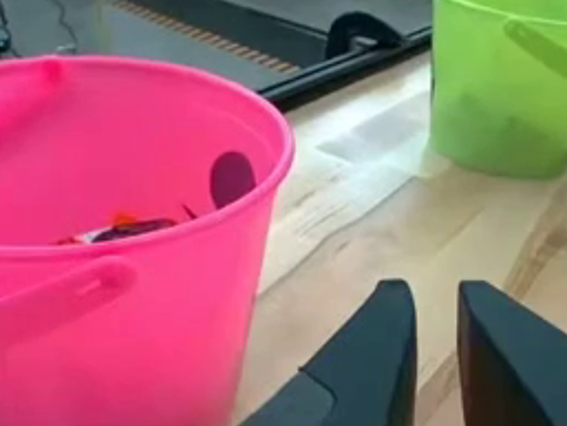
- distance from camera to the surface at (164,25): 355.5 centimetres
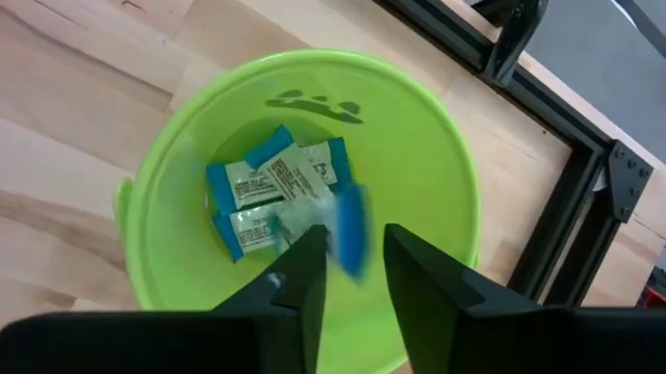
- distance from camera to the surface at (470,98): 27.8 centimetres
